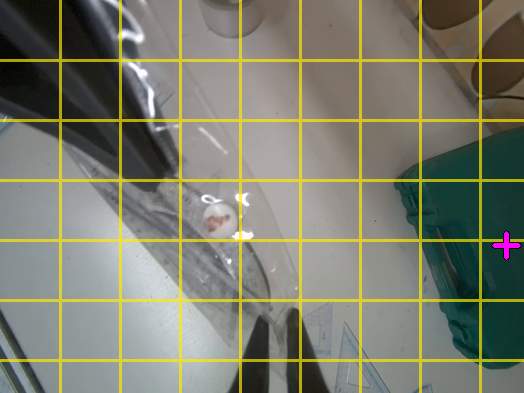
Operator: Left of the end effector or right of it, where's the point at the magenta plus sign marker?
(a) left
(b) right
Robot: b
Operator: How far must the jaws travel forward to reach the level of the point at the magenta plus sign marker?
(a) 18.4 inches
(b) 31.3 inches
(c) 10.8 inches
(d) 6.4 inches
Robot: d
